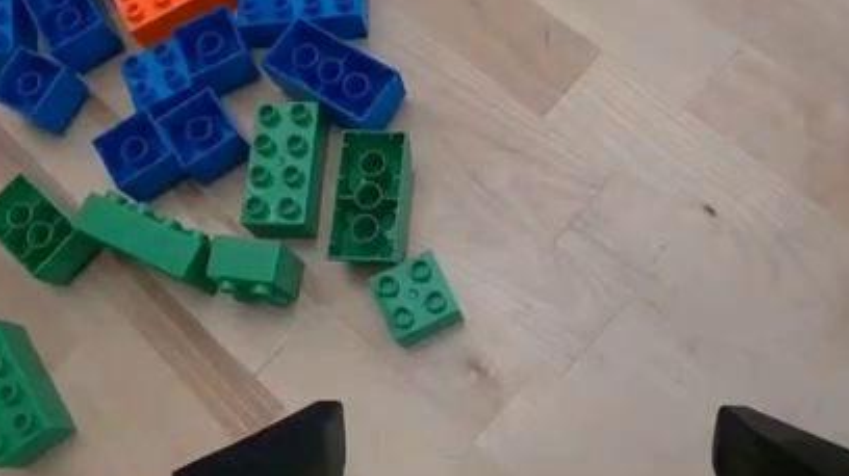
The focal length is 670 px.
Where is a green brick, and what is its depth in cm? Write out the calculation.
Location: (284, 194)
Edges: (250, 166), (320, 172)
Size in pixels = √((320 - 250)² + (172 - 166)²) = 70 px
Actual size ≈ 3.3 cm
Depth = focal length · actual size / size in pixels = 670 · 3.3 / 70 = 31.6 cm
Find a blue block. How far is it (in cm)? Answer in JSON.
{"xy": [80, 36], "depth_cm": 34.3}
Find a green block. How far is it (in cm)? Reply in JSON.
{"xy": [9, 400], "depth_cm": 30.1}
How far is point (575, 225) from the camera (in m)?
0.319
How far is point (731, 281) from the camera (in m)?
0.307
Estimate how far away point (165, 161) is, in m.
0.322
